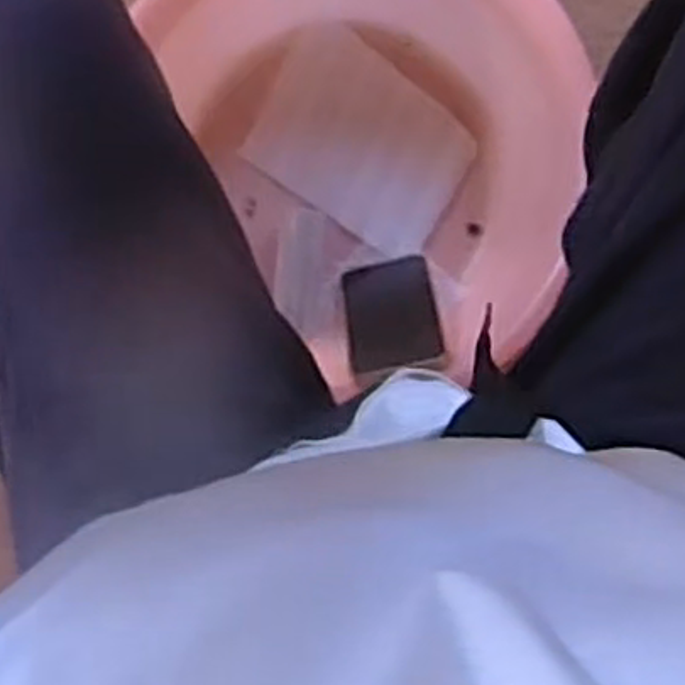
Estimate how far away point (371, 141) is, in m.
0.88
